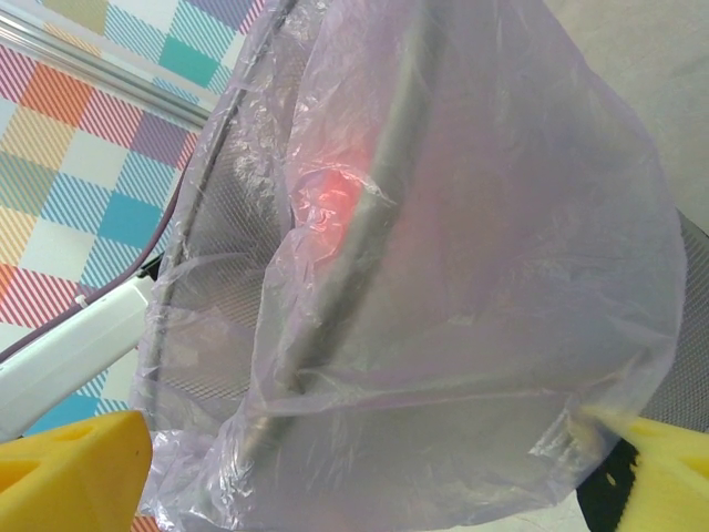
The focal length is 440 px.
Give me the range from the camera to the lavender bag @ <465, 278>. Tell me briefly.
Answer: I'd say 3.5 in.
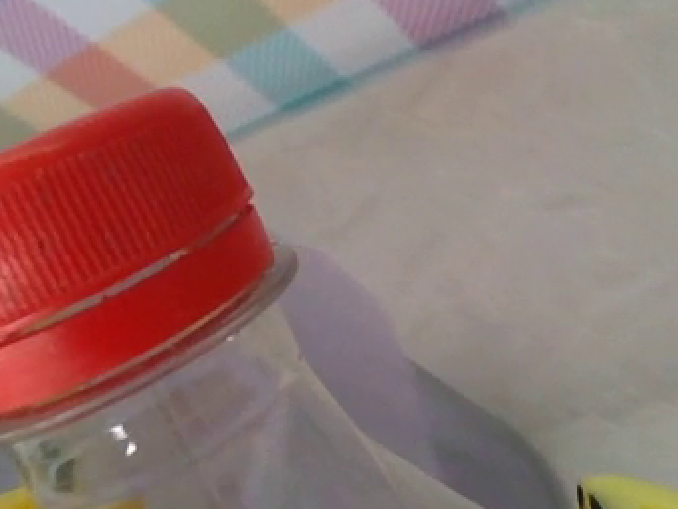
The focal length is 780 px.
Give me the range from the camera to the spot at pixel <4, 331>. Tell me briefly.
Answer: I'd say 2.6 in.
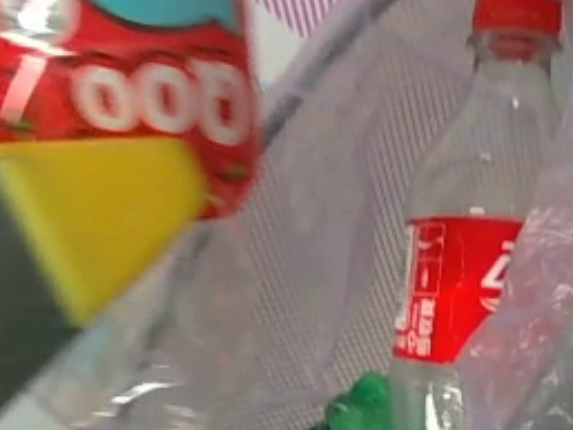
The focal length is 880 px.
Give me the range from the camera to the red-capped bottle @ <482, 248>. Tell me briefly.
Answer: I'd say 10.2 in.
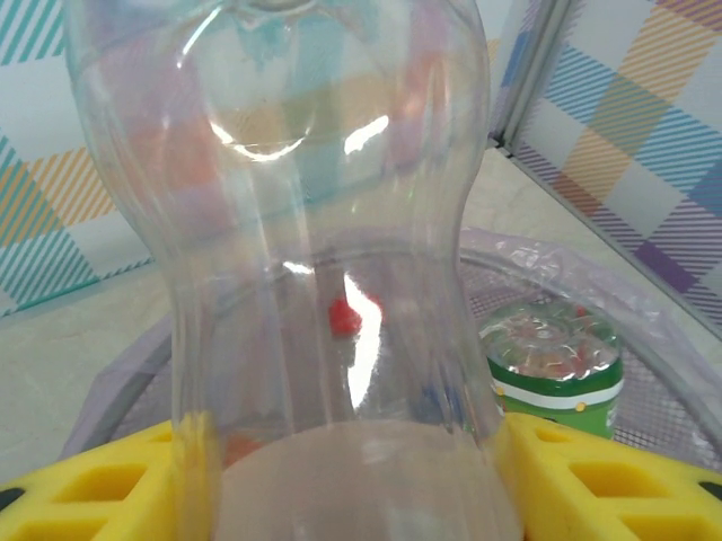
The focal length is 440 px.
Give me the range from the camera to the spot at pixel <633, 395>. Tell me briefly.
Answer: I'd say 7.6 in.
